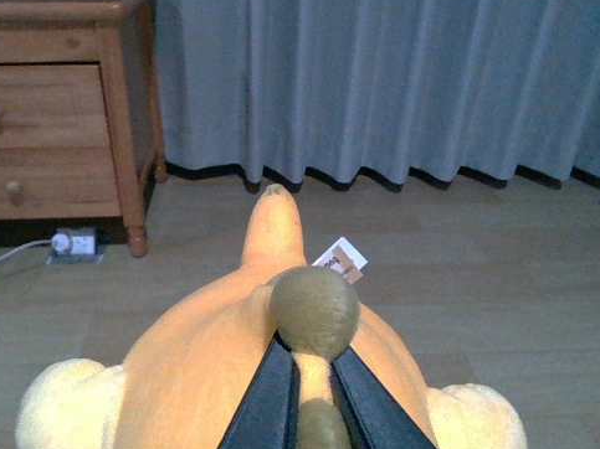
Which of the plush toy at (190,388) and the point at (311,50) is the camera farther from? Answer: The point at (311,50) lies farther out.
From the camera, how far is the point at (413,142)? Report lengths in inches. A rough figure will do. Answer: Looks like 55 in.
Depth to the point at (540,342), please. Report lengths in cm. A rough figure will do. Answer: Approximately 91 cm.
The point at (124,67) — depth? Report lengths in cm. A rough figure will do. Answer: I'd say 83 cm.
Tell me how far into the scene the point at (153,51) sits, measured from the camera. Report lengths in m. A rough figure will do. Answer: It's about 1.10 m away.
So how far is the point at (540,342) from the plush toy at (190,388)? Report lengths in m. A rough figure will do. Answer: Looks like 0.95 m.
